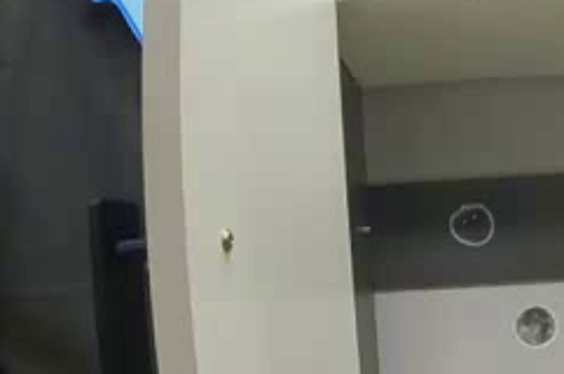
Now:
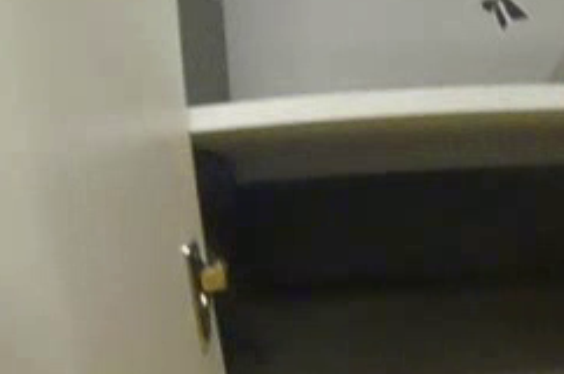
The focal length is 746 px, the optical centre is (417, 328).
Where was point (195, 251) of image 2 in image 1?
out of view
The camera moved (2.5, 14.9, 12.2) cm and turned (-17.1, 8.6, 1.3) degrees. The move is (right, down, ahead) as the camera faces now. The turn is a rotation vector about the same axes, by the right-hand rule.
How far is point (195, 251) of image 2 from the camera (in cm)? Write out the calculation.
Same point in image 1: out of view, so can't triangulate
Estimated depth ≈ 37.8 cm
